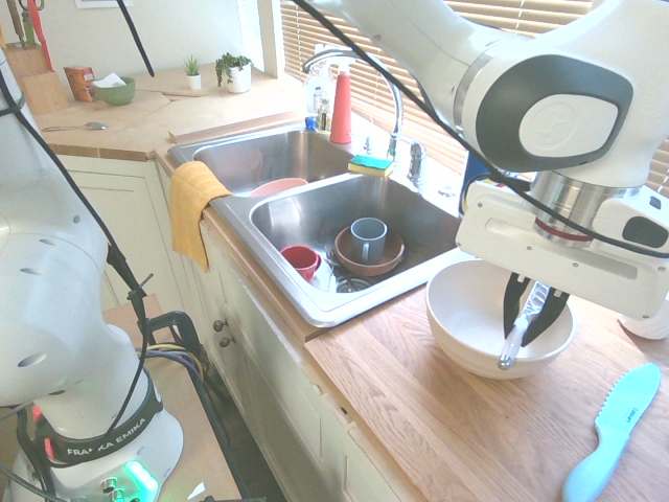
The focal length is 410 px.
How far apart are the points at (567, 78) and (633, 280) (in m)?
0.206
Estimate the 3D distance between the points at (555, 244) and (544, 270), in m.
0.030
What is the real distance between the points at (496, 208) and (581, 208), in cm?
8.5
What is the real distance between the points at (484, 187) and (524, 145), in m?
0.140
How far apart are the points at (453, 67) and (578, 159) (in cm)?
12.7
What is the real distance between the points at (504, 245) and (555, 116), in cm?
17.3
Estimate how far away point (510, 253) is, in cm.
43.3
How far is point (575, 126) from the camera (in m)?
0.289
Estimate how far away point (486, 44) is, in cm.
32.9
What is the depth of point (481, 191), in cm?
43.4
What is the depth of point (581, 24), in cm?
29.3
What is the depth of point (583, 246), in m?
0.385
